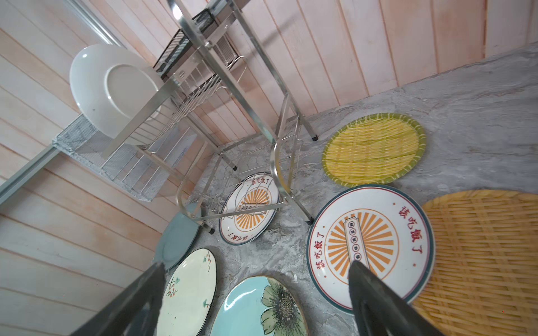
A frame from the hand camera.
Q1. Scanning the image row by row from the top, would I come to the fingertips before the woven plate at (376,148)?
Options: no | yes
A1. no

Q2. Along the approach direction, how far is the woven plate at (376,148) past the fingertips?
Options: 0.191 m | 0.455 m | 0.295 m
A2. 0.295 m

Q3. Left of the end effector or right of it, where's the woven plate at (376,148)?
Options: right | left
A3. right

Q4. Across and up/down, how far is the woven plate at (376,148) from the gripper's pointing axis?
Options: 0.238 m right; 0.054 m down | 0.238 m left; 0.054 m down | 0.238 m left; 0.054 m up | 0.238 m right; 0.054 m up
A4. 0.238 m right; 0.054 m down

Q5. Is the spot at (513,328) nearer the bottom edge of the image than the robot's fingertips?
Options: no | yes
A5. yes

